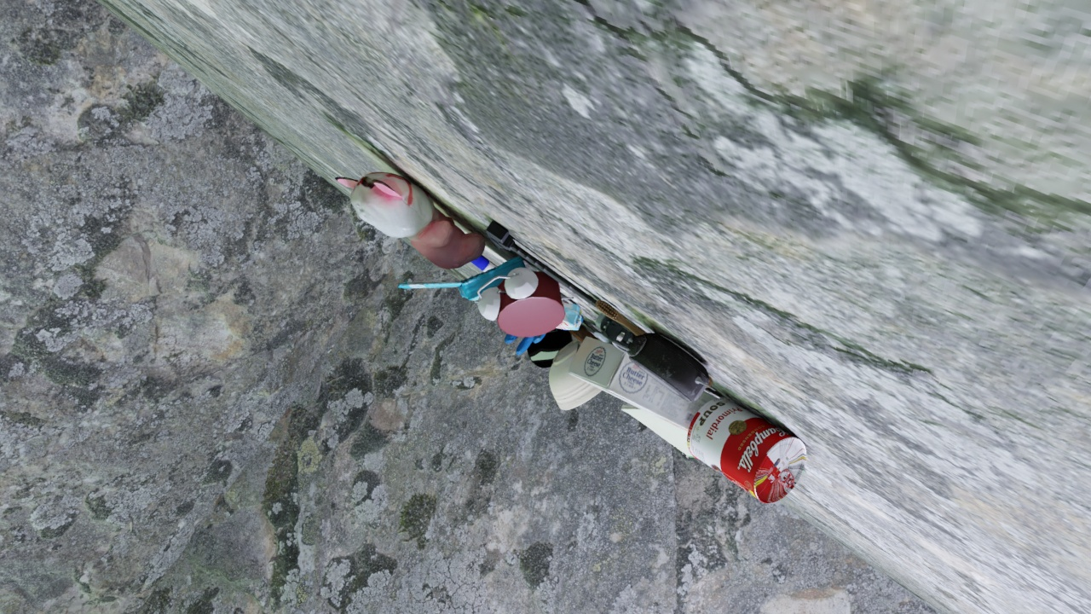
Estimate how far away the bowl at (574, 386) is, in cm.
138.2
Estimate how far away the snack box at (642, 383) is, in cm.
103.1
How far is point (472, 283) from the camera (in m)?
1.140
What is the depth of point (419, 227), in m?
1.096
